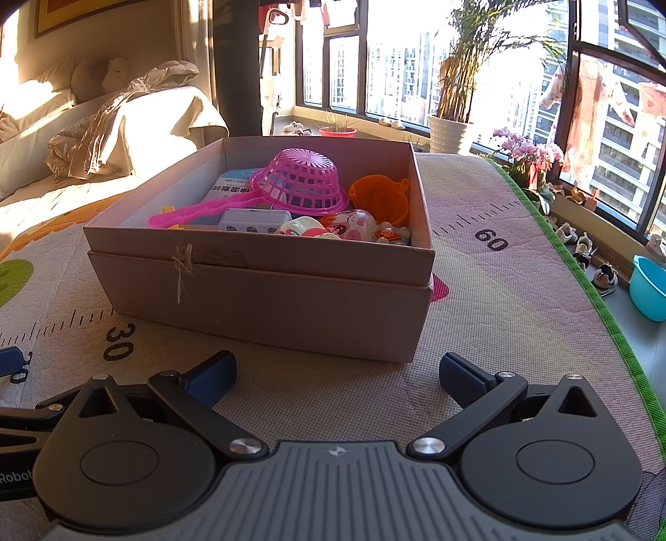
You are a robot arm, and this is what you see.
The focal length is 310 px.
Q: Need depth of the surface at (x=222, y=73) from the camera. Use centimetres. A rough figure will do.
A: 103 cm
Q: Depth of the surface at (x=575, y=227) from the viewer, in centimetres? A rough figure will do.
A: 136 cm
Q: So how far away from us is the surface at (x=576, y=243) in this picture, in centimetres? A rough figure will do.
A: 129 cm
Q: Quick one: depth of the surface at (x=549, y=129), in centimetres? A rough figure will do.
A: 142 cm
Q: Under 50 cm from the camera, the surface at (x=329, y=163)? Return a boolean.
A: true
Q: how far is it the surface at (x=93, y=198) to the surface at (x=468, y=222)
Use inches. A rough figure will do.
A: 36 in
